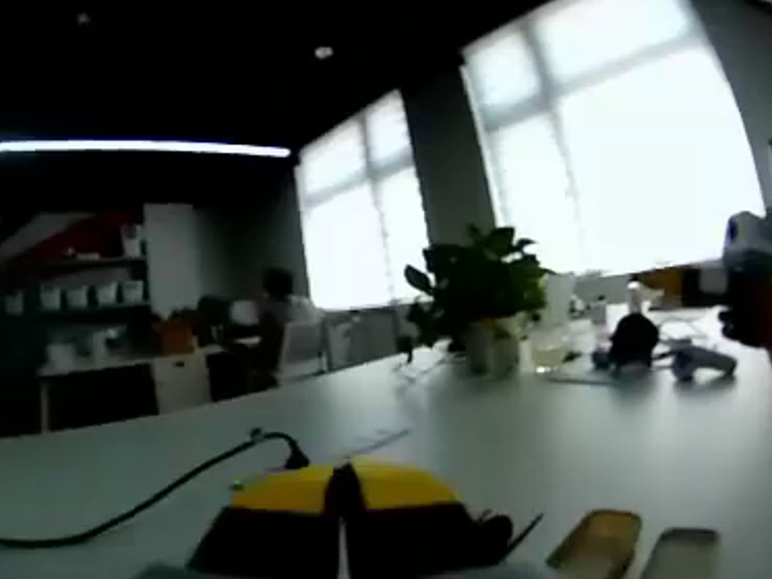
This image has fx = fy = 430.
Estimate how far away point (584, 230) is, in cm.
230.1
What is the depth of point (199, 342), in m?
3.149
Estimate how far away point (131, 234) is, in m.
4.573
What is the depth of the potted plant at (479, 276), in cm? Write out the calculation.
Physical size: about 31.3 cm
Opposite edges: (449, 340), (503, 228)
Apparent size = sqrt((503 - 449)^2 + (340 - 228)^2) = 124 px
Depth = focal length * physical size / apparent size = 430 * 31.3 / 124 = 108.5 cm
